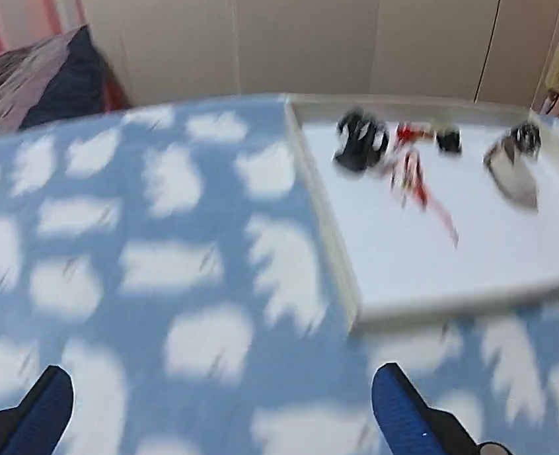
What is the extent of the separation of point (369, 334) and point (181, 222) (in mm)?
170

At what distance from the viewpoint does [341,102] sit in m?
0.404

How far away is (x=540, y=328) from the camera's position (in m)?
0.279

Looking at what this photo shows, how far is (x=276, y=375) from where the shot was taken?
246mm

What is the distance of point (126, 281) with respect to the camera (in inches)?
11.10

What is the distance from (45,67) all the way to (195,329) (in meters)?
1.115

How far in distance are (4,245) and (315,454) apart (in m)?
0.298

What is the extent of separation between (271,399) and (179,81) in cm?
106.4

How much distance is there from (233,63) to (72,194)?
88.6cm

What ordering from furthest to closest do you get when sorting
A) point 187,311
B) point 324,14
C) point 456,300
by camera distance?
1. point 324,14
2. point 187,311
3. point 456,300

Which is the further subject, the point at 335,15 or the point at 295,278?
the point at 335,15

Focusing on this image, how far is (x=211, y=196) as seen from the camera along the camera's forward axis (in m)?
0.345

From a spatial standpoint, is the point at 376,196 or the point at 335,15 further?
the point at 335,15

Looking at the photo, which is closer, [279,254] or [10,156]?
[279,254]

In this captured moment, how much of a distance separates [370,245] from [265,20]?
91.5 cm

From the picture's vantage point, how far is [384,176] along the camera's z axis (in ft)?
1.231

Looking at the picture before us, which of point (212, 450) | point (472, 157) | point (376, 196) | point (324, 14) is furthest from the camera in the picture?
point (324, 14)

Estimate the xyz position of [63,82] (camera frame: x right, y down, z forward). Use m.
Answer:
(-0.539, -0.387, 0.901)

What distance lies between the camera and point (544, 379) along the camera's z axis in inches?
9.82

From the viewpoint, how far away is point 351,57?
3.743ft

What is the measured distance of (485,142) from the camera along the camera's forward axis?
0.434 metres

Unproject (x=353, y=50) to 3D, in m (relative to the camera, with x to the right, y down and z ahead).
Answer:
(0.231, -0.525, 1.127)

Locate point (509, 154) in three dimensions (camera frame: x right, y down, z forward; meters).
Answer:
(0.243, -0.079, 0.374)
